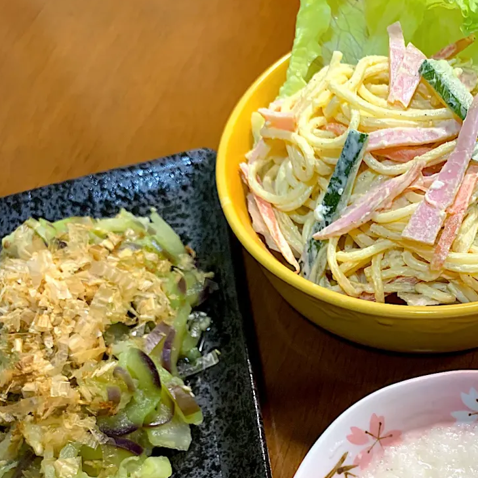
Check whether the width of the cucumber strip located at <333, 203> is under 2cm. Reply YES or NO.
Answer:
YES
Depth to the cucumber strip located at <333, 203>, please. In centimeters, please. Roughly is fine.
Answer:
30cm
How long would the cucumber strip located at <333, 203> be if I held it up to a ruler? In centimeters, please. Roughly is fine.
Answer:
5cm
